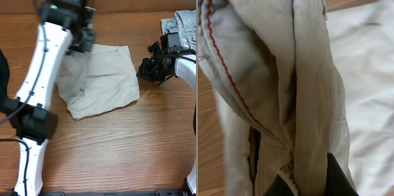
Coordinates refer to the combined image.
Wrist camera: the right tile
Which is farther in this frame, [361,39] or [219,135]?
[219,135]

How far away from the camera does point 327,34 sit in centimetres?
25.1

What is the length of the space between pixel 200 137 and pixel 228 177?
3.20 inches

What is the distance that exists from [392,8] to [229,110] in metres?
0.304

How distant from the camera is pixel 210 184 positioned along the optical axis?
0.316 meters

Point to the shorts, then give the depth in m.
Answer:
(391, 103), 0.276 m

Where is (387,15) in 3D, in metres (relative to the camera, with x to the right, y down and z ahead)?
(0.142, -0.130, 0.261)

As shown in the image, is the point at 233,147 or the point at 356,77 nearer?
the point at 356,77

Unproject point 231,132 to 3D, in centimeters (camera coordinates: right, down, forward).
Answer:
(-10.4, 5.5, 29.9)

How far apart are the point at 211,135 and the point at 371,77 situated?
277 mm

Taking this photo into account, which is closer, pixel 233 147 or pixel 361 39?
pixel 361 39

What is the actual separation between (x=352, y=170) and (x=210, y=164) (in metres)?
0.237

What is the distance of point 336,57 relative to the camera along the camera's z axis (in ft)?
0.900

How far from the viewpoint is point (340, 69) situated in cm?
27.6

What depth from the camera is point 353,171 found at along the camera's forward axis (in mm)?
285

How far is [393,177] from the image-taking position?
28.6 centimetres

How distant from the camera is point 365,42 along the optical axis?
0.881 feet

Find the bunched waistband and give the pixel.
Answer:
(303,81)

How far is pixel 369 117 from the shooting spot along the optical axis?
28.1 cm
